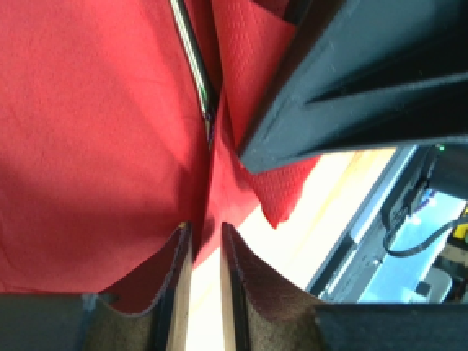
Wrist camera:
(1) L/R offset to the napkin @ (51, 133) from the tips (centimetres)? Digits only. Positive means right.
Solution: -4.4
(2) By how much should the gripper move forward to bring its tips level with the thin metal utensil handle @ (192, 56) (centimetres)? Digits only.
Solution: 3.2
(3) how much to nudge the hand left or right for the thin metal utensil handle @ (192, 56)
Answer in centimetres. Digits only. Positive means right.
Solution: -0.5
